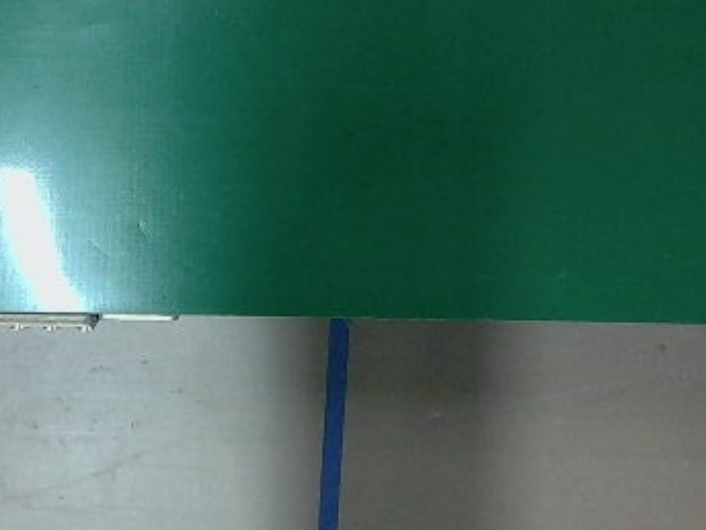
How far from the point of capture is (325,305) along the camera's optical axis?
39.8 centimetres

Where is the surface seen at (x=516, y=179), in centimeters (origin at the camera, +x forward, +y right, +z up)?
(39.7, 6.6, 3.5)

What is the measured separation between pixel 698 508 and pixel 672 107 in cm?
22.5

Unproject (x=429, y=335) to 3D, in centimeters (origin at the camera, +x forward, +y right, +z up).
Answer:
(48.0, 3.8, -3.5)

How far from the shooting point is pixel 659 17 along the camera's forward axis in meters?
0.389

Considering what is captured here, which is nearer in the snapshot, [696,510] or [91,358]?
[91,358]

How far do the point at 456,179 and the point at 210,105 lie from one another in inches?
4.13

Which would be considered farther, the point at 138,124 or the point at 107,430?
the point at 107,430

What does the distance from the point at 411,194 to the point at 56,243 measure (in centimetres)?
14.7

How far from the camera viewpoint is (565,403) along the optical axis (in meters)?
0.494

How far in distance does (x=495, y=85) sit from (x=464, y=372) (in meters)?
0.159

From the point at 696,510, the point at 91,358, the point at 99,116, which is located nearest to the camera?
the point at 99,116

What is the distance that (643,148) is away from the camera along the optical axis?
0.399 metres

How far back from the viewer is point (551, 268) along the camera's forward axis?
405 millimetres

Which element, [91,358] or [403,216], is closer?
[403,216]

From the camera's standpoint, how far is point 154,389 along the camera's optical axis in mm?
471

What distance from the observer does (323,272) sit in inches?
15.57

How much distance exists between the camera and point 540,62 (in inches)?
15.27

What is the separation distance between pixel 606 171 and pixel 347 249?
0.360 feet

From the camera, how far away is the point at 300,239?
1.287 feet

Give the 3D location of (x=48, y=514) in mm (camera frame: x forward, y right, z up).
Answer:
(479, -155, -128)

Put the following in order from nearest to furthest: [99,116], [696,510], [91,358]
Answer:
1. [99,116]
2. [91,358]
3. [696,510]
